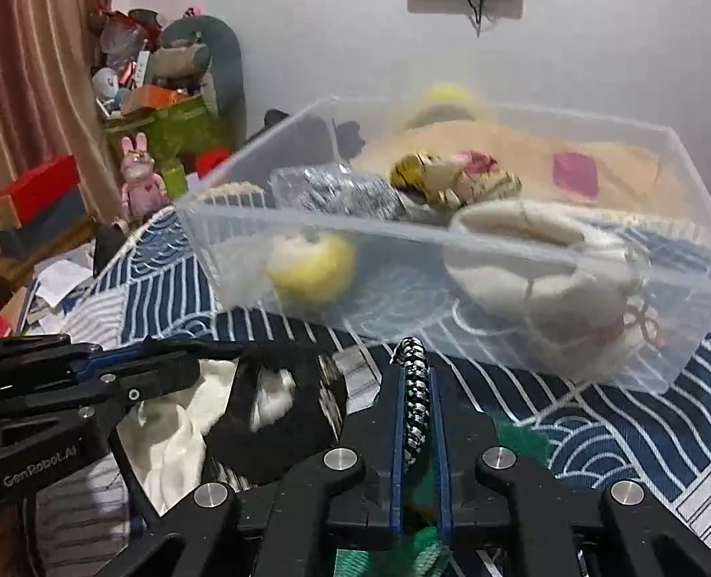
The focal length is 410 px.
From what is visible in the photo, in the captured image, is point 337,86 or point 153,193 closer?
point 153,193

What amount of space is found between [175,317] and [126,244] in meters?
0.142

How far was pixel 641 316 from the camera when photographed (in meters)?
0.126

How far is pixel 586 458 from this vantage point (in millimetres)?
140

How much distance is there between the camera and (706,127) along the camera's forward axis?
104.1cm

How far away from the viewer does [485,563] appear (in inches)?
4.79

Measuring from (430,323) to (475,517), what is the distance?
12.0 centimetres

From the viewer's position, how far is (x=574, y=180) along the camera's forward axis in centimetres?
24.8

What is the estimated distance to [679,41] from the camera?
0.914 metres

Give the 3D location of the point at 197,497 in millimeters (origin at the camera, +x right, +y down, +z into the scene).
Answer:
(-32, 40, 69)

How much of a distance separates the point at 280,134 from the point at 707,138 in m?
1.646

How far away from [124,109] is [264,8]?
70.3 cm

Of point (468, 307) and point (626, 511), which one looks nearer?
point (626, 511)

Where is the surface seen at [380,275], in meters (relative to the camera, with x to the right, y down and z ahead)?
(0.010, -0.006, 0.171)

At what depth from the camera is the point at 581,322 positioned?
5.59 inches

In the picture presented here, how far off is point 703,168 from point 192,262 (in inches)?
68.38

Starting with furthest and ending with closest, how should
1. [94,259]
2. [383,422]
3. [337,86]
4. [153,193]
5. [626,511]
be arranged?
[337,86] > [153,193] > [94,259] > [383,422] > [626,511]

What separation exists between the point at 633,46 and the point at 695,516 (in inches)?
60.52

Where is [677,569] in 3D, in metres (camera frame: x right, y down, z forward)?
(0.051, 0.048, 0.041)

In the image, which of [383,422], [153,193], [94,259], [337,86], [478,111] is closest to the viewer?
[383,422]

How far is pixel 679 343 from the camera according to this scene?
0.412 feet

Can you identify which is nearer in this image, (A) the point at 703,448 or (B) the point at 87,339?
(A) the point at 703,448

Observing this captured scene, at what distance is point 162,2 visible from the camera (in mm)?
1515
